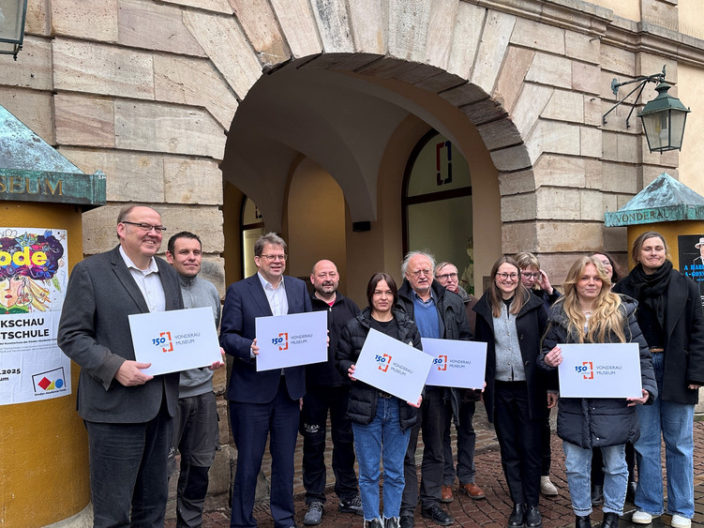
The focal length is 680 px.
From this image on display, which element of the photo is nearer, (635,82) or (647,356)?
(647,356)

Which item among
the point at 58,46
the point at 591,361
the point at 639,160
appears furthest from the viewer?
the point at 639,160

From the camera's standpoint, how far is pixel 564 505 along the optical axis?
462 centimetres

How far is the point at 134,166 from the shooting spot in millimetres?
4759

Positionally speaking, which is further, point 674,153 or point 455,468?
point 674,153

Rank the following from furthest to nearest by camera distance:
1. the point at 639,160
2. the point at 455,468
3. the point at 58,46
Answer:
the point at 639,160 > the point at 455,468 > the point at 58,46

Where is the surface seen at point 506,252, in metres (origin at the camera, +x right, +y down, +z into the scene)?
(1.72, -0.12, 7.48)

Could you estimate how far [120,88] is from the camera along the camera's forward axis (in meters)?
4.73

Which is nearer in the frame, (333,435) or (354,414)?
(354,414)

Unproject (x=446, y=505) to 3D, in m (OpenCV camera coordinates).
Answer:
(0.65, 1.66, 4.65)

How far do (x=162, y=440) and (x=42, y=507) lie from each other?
70 cm

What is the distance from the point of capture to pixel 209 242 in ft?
16.6

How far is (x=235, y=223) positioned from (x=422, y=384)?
12.9m

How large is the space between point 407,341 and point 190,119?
2349 millimetres

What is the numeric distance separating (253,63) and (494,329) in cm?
277

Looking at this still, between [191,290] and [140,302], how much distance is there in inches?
31.5

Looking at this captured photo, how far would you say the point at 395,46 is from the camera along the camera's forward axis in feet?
19.9

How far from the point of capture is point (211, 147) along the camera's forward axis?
16.7ft

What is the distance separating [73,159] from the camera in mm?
4548

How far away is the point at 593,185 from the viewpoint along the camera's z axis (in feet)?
24.9

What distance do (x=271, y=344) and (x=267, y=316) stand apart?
0.61 feet

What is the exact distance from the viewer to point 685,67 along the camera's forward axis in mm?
8854

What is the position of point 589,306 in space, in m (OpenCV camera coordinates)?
(1.40, 0.25, 3.98)
